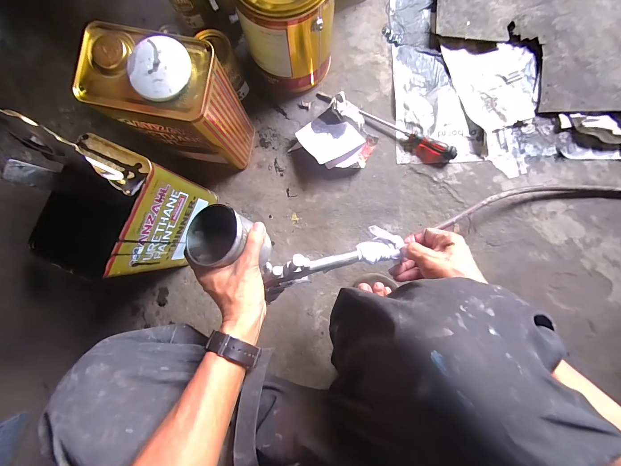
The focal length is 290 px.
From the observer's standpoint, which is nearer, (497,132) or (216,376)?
(216,376)

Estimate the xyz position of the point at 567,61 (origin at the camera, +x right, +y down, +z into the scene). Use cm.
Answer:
(53.3, -35.5, 59.5)

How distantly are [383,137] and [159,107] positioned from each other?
428 millimetres

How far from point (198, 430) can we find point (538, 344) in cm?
29.1

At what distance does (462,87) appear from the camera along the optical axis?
1.997ft

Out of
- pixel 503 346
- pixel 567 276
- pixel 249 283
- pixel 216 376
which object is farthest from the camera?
pixel 567 276

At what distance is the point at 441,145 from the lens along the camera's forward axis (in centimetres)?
58.7

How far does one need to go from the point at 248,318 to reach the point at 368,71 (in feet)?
1.838

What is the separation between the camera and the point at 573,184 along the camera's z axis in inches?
23.75

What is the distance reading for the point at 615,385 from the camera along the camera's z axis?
1.892ft

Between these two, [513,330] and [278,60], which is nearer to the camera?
[513,330]

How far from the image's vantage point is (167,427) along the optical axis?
0.271m

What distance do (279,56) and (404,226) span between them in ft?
1.317

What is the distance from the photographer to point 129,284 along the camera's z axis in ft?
2.066

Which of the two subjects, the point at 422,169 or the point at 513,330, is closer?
the point at 513,330

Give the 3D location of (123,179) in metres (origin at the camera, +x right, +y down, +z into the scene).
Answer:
(-0.228, -0.066, 0.351)

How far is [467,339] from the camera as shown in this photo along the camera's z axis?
0.587 ft

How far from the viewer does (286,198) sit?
60.9 cm

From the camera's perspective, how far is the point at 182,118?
0.359m

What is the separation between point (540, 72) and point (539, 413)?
71.5 cm

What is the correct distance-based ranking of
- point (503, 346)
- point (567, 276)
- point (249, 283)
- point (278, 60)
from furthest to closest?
point (567, 276)
point (278, 60)
point (249, 283)
point (503, 346)

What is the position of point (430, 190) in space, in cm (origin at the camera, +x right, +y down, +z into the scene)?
(25.5, -9.0, 60.9)

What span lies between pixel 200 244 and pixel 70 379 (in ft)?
0.624
